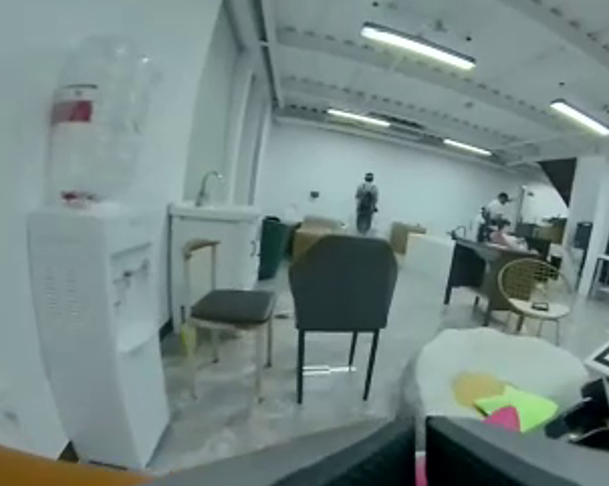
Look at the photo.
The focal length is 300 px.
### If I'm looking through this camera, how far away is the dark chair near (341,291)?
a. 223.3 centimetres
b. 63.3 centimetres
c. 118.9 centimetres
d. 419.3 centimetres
c.

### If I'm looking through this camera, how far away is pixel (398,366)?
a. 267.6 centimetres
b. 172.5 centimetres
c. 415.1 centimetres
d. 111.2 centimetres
b.

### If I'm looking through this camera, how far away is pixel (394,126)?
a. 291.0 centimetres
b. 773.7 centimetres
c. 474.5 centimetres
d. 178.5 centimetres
c.

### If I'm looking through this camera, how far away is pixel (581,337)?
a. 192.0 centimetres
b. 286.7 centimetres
a.

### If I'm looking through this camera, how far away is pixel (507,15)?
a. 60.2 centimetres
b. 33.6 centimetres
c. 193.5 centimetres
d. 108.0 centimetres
c.

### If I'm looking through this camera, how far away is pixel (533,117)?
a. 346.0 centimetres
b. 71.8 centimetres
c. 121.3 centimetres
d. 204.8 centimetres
a.

